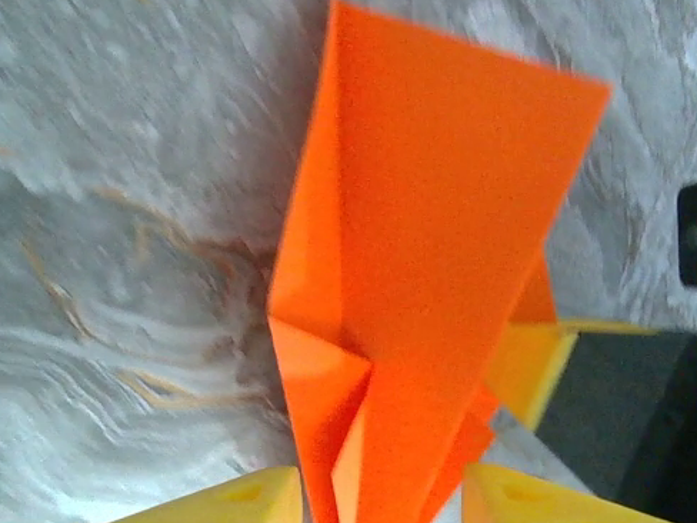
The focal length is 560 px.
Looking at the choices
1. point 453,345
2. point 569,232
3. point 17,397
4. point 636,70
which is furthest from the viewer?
point 636,70

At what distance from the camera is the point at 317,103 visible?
0.155m

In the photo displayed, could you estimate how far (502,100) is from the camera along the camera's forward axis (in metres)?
0.139

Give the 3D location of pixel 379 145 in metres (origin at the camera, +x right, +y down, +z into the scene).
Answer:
(0.009, -0.032, 0.155)

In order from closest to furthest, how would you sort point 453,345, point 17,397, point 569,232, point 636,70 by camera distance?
point 17,397 < point 453,345 < point 569,232 < point 636,70

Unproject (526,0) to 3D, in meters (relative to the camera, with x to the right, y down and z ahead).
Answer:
(0.070, -0.102, 0.219)

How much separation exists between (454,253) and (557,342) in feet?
0.166

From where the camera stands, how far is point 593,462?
0.169 meters

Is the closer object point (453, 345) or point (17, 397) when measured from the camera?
point (17, 397)

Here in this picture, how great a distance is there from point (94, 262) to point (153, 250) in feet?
0.045

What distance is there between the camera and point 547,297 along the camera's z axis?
0.201 m

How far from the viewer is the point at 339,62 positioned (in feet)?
0.520

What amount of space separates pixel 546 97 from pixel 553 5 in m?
0.121

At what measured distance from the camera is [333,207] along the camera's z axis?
16.1 cm

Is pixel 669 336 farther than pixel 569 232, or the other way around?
pixel 569 232

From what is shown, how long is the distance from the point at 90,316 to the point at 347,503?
0.090 meters

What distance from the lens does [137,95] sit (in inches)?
5.37

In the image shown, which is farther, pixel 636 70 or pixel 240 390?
pixel 636 70

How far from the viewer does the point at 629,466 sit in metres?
0.168

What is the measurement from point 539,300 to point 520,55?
0.319ft

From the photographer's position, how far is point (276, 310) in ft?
0.474

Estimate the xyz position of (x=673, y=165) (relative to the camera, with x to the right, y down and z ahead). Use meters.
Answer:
(0.183, -0.054, 0.308)

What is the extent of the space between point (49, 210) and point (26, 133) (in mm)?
17
